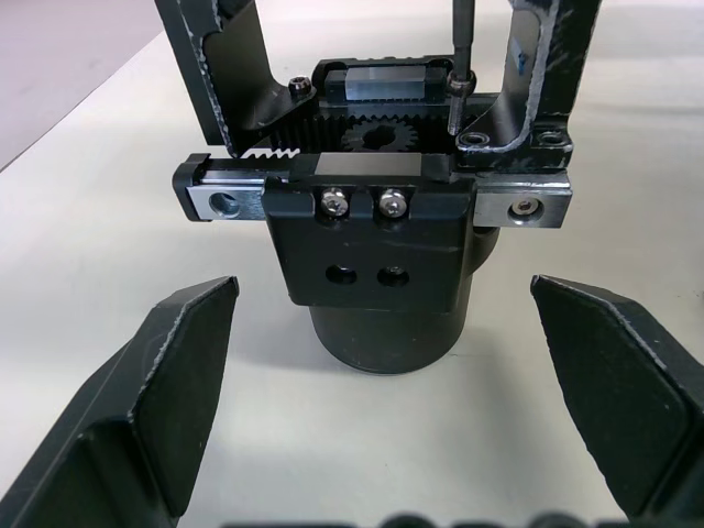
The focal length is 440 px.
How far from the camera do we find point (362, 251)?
3.13 inches

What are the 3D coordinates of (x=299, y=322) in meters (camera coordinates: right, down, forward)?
(-0.015, 0.018, 0.130)

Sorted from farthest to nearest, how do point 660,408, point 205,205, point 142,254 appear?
point 142,254, point 205,205, point 660,408

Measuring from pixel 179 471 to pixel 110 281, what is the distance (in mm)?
97

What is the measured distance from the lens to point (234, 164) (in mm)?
91

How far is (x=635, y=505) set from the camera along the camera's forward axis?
0.219 ft

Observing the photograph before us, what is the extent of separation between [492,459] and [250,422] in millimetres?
59

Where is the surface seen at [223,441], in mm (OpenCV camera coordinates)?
(-31, 45, 107)

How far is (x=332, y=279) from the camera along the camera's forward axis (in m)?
0.086

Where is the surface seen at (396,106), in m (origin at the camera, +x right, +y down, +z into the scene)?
(0.011, -0.036, 0.102)

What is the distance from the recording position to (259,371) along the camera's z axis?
0.392 ft

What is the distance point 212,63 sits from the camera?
0.078 metres

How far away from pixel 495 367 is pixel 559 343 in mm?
25

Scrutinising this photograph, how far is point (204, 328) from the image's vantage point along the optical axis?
0.264 ft

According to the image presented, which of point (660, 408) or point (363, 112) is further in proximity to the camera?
point (363, 112)

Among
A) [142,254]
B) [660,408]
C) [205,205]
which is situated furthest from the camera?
[142,254]

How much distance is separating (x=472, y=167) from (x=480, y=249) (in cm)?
1.9

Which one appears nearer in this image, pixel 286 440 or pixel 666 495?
pixel 666 495

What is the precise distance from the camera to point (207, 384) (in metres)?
0.081

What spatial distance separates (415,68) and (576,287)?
61 millimetres

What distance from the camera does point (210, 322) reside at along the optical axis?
84 mm
